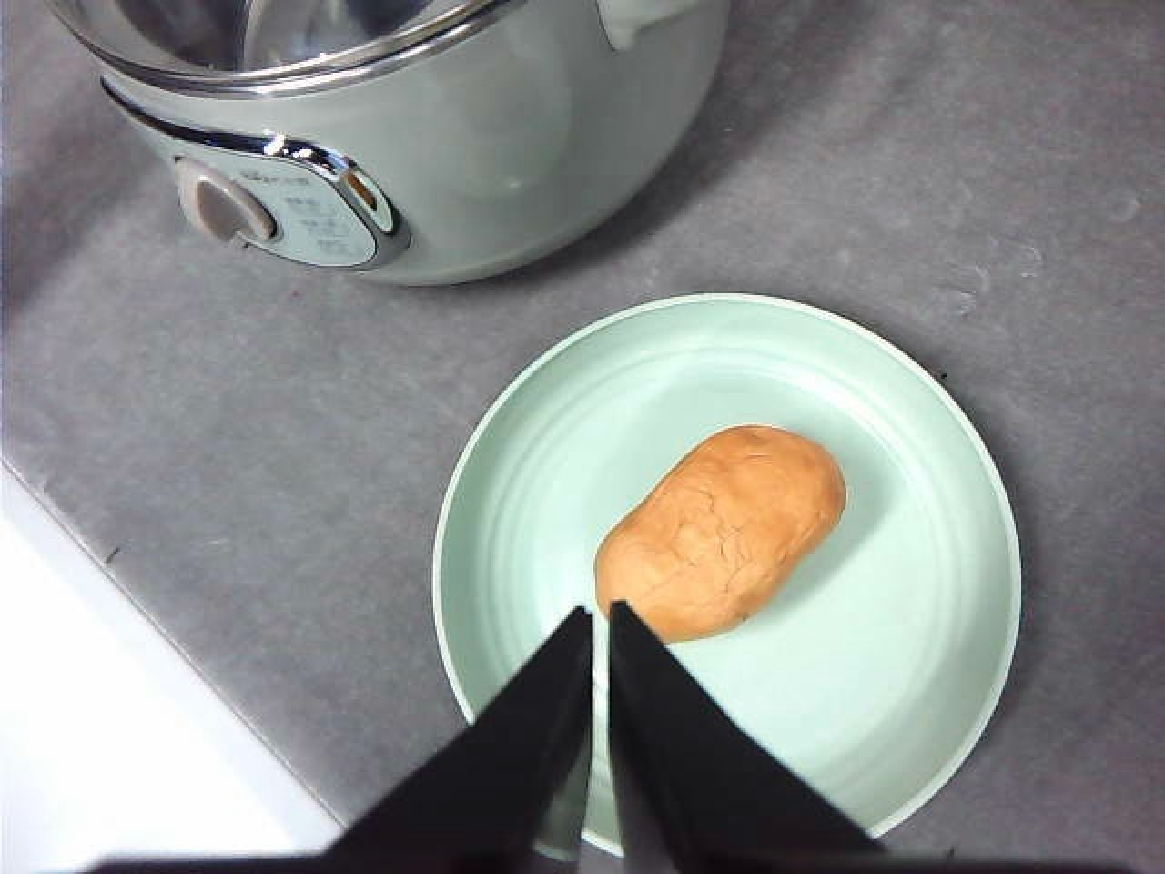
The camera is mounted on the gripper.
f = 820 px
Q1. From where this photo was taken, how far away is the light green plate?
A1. 11.1 inches

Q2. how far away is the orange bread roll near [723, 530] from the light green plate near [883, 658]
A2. 3.2 inches

